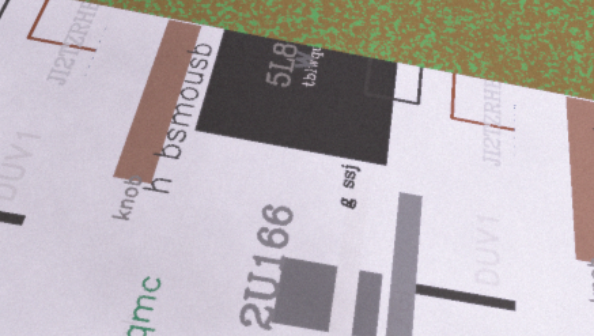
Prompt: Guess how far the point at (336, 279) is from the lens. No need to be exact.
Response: approx. 16 cm

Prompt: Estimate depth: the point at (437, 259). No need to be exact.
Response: approx. 17 cm

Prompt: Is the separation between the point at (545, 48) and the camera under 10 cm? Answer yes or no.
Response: no

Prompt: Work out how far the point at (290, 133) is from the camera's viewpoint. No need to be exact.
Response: approx. 18 cm

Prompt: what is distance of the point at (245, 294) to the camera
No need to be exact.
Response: approx. 16 cm

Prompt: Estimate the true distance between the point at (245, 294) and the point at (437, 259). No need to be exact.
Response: approx. 5 cm

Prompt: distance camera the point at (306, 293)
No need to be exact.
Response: approx. 16 cm

